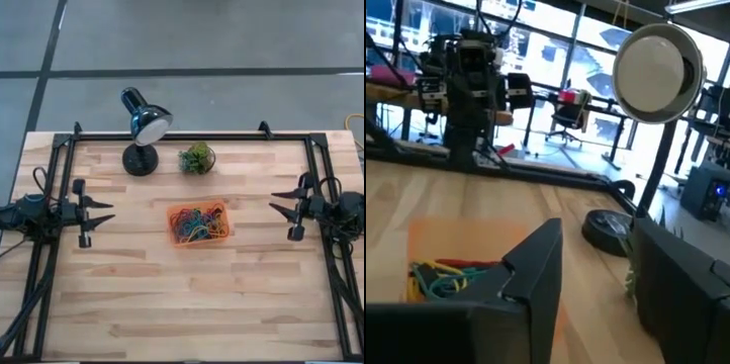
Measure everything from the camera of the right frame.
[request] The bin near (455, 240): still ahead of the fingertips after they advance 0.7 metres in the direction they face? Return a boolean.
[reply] False
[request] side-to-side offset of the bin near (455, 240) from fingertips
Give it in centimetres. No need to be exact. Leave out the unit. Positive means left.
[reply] 18
